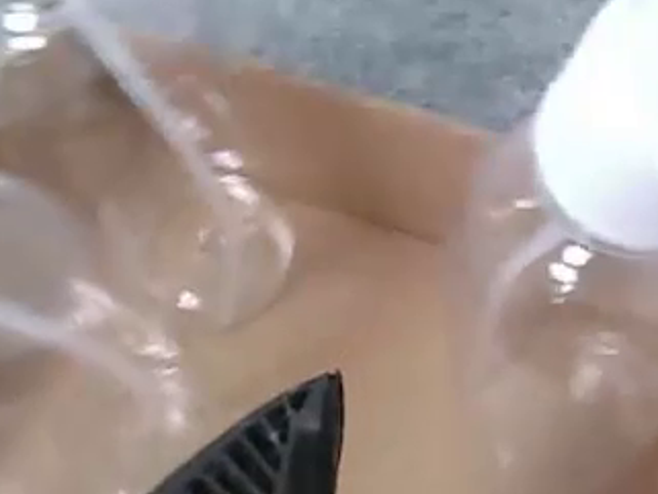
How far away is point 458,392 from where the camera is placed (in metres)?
0.204

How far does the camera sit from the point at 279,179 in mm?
220

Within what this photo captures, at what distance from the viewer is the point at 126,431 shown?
20.9 centimetres

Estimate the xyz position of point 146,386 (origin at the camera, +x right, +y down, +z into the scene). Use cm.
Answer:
(-4.0, 3.1, 21.3)

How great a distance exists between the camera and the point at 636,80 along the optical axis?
0.087 m

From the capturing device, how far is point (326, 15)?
0.850ft

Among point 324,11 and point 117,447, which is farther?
point 324,11

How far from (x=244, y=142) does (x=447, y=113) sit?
0.059 metres

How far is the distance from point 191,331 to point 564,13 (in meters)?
0.133

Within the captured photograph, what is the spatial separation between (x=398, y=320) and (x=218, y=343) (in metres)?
0.042

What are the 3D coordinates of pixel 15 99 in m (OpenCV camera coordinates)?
(-0.062, -0.029, 0.194)

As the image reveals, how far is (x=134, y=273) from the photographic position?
0.227 meters

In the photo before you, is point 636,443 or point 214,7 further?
point 214,7

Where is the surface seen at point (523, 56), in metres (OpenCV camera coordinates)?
(0.053, -0.052, 0.246)

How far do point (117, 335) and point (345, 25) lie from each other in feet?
0.340

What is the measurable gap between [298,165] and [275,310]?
0.114 feet

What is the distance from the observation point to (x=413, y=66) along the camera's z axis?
0.814ft

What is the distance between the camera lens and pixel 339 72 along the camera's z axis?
249 millimetres

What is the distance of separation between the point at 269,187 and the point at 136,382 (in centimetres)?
5.4

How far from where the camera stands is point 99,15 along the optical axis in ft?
0.463
